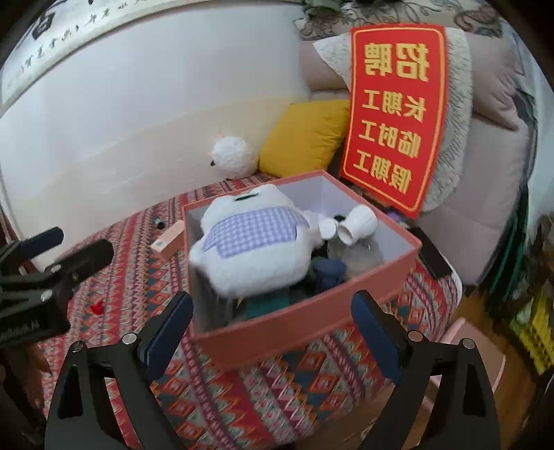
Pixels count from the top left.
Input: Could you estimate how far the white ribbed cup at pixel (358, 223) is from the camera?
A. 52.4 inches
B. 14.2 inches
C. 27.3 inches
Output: B
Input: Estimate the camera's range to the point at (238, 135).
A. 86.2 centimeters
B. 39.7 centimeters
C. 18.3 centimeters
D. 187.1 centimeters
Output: A
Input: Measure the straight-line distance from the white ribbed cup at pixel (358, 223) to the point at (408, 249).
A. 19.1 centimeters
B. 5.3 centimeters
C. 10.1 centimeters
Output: C
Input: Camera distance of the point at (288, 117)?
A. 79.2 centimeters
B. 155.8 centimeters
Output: A
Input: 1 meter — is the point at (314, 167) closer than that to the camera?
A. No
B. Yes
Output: B
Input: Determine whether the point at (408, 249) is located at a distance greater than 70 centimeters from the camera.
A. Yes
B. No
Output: B
